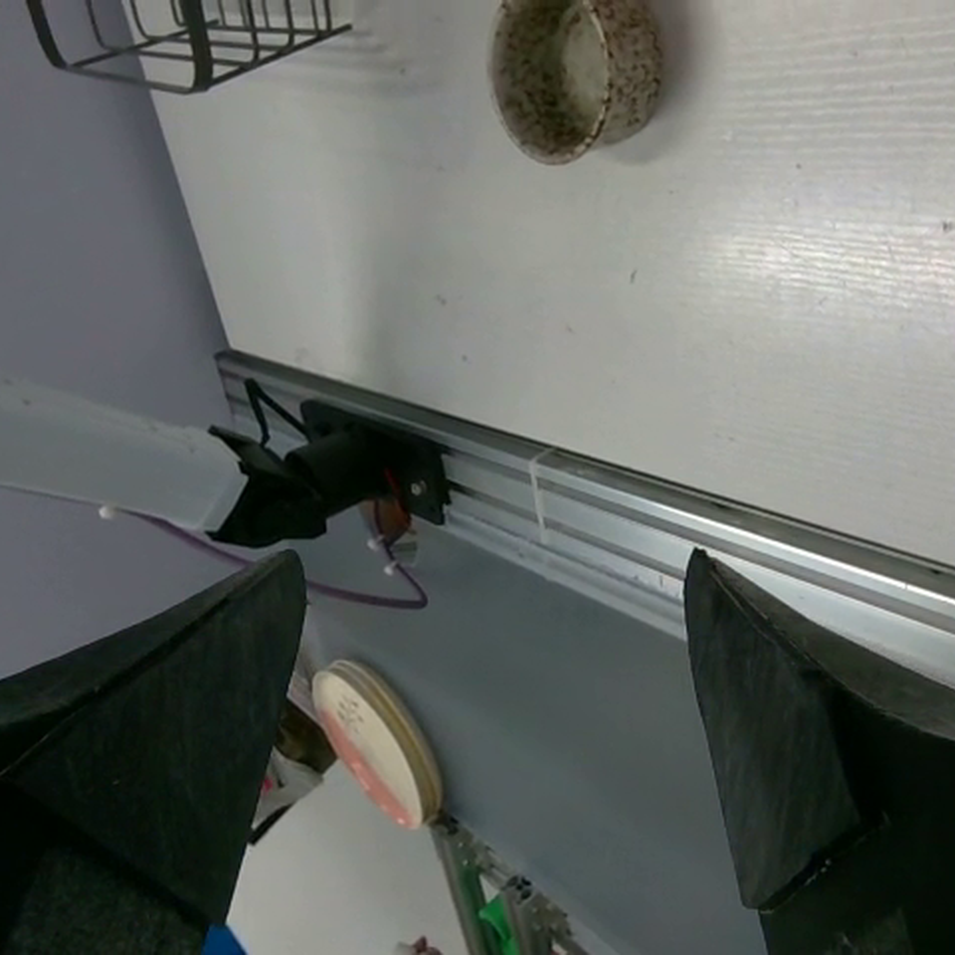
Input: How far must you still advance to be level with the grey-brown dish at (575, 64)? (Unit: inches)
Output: 11.2
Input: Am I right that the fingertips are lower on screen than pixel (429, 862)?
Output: no
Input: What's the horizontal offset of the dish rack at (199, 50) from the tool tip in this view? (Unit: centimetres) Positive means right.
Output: -15.4
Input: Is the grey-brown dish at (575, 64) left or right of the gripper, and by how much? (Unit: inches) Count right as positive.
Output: 1.1
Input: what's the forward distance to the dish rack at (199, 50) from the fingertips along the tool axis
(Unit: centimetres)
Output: 32.1
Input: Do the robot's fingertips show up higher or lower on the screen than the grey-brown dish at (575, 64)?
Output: lower
